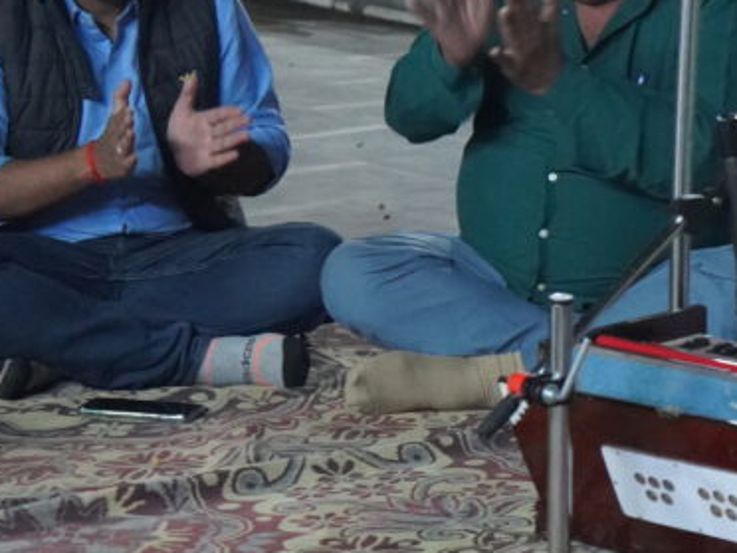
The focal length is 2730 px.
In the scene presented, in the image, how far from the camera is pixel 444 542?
3.83 metres

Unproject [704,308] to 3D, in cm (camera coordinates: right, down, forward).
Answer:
(46, 4, 375)

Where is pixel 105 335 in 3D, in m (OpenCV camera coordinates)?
(-0.43, 0.10, 4.50)

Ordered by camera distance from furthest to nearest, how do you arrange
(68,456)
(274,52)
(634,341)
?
(274,52) > (68,456) > (634,341)

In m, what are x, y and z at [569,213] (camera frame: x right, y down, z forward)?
(0.32, -0.10, 4.29)

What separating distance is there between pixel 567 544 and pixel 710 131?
36.5 inches

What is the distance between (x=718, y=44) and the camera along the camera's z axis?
418 cm

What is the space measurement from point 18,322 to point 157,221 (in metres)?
0.33

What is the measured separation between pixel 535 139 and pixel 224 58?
2.04ft

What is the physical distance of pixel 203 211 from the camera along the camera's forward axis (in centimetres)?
472

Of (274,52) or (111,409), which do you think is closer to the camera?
(111,409)

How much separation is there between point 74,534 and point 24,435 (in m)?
0.51

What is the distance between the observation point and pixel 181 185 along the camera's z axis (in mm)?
4657

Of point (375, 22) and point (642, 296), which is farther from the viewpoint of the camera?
point (375, 22)

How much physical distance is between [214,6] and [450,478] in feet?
3.20

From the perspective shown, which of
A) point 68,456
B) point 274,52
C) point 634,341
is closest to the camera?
point 634,341

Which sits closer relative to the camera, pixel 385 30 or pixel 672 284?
pixel 672 284

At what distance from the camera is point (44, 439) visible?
434 centimetres

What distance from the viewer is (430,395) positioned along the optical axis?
4414 mm

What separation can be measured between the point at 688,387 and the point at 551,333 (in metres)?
0.20

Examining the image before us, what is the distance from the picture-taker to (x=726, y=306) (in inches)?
168

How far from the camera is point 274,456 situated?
4158mm

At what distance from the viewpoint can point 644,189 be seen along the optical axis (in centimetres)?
421
